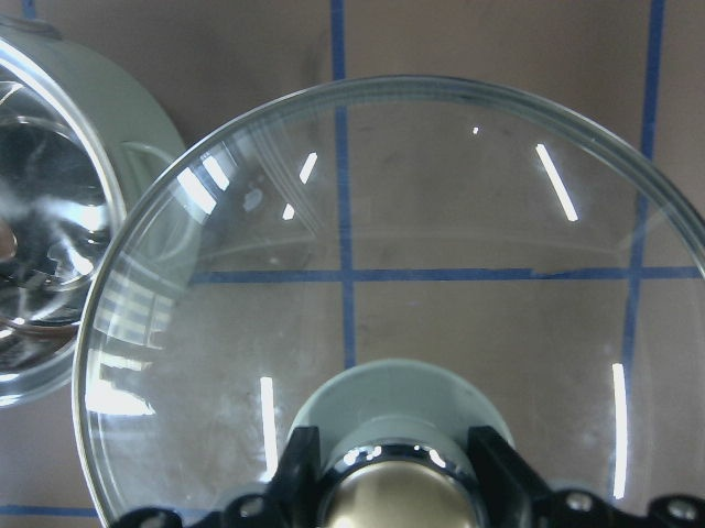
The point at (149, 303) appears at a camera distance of 20.9 centimetres.
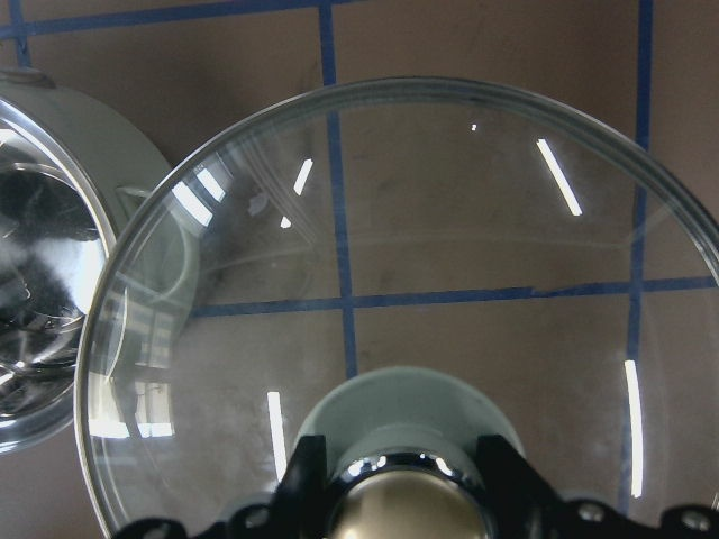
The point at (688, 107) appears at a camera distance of 38.7 centimetres.
